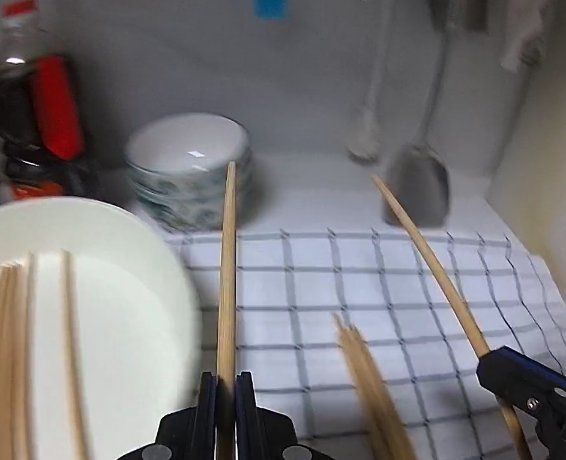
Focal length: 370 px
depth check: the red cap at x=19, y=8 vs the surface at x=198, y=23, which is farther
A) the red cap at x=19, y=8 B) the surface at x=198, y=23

B

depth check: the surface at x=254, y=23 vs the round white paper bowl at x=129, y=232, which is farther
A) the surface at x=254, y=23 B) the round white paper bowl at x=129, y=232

A

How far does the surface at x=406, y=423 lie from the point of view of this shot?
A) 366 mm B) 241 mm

B

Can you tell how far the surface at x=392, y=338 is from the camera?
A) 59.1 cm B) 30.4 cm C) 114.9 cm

B

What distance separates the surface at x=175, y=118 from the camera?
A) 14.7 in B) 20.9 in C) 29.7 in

A

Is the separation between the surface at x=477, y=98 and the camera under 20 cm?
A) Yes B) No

B

